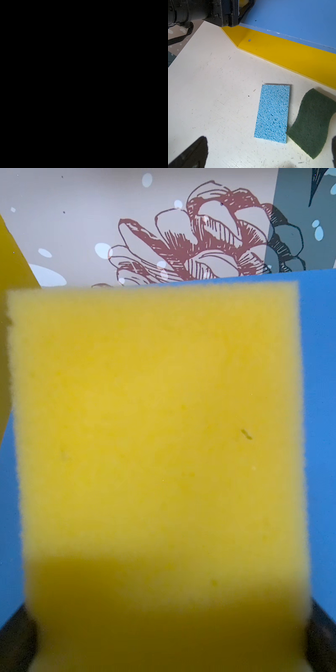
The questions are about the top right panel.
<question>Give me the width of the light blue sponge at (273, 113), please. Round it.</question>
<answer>~0.07 m</answer>
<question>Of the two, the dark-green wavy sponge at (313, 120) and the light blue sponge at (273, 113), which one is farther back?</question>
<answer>the light blue sponge</answer>
